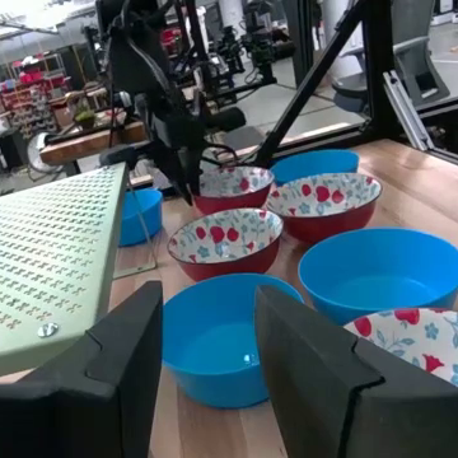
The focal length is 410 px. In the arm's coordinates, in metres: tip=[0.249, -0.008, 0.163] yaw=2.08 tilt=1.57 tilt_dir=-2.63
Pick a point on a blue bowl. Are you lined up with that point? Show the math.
Blue bowl: pixel (227, 333)
Where the gripper would land if lowered vertically: (247, 418)
Gap right in the image ≈ -0.011 m
Gap up in the image ≈ 0.219 m
Image right, in the arm's axes = (cos(yaw), sin(yaw)) = (cos(2.08), sin(2.08)) = (-0.487, 0.873)
Image up, in the arm's axes = (-sin(yaw), cos(yaw)) = (-0.873, -0.487)
Move = gap right · image right + gap up · image up = -0.011 · (-0.487, 0.873) + 0.219 · (-0.873, -0.487) = (-0.186, -0.116) m
Target = tip + move = (0.249, -0.008) + (-0.186, -0.116) = (0.063, -0.124) m
Length of the move = √((-0.186)² + (-0.116)²) = 0.219 m
Lined up (within 0.02 m)? 0.219 ≥ 0.02, so no
